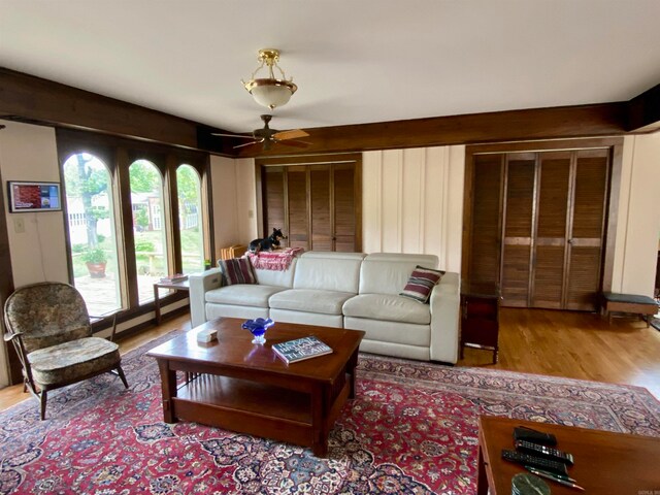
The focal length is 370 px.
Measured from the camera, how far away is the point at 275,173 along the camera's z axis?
5.86 metres

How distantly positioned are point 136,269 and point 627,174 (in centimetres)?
583

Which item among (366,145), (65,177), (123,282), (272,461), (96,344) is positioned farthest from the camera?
(366,145)

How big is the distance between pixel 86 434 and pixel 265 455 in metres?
1.19

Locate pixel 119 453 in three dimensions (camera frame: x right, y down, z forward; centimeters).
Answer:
(-123, 120, 215)

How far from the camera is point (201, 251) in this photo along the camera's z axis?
552cm

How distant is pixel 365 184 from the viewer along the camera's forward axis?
17.3ft

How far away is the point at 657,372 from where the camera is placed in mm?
3076

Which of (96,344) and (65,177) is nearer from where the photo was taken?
(96,344)

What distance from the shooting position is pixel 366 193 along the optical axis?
5.27 metres

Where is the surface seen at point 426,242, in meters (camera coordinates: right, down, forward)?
(1.33, -0.06, 5.07)

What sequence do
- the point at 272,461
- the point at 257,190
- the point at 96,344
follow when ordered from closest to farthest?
the point at 272,461, the point at 96,344, the point at 257,190

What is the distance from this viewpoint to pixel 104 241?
398cm

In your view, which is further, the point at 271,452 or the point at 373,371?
the point at 373,371

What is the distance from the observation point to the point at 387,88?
334 cm

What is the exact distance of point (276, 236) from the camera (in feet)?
15.2

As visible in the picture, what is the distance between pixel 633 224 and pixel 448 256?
82.9 inches

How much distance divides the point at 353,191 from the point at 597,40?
3.38 metres

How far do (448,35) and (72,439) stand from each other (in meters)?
3.43

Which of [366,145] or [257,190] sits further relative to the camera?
[257,190]

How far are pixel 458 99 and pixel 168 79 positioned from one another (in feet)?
9.02

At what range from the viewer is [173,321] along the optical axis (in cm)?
464

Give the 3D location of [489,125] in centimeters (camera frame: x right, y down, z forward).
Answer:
(188, -145, 434)
